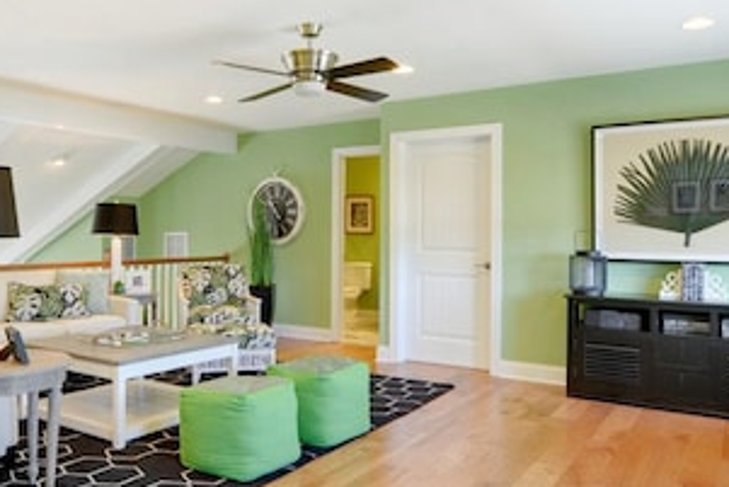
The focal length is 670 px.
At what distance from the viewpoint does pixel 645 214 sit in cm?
511

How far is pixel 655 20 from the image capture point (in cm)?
403

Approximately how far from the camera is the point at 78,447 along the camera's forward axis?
3.40 meters

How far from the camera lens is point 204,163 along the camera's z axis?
26.0 feet

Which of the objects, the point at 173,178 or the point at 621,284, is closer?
the point at 621,284

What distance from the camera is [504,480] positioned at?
3.24 metres

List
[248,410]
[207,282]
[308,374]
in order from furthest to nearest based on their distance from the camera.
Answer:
[207,282], [308,374], [248,410]

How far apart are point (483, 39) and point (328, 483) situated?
2.77m

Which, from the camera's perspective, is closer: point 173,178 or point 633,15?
point 633,15

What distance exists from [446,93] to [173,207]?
3.99 m

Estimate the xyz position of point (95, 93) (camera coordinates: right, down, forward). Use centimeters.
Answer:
(-229, -127, 539)

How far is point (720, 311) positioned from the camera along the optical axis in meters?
4.60

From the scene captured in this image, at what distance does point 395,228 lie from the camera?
6.00 m

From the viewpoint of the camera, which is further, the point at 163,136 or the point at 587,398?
the point at 163,136

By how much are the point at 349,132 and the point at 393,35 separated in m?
2.99

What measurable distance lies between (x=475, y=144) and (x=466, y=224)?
67cm

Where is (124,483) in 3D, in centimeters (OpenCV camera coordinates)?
(-112, 111, 294)

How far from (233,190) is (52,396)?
206 inches

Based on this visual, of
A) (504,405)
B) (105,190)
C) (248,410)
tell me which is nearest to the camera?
(248,410)

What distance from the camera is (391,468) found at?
3319 millimetres

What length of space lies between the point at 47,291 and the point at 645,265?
14.9ft

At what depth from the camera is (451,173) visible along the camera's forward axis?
5944mm

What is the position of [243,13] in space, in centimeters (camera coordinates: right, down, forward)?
(-67, -124, 357)
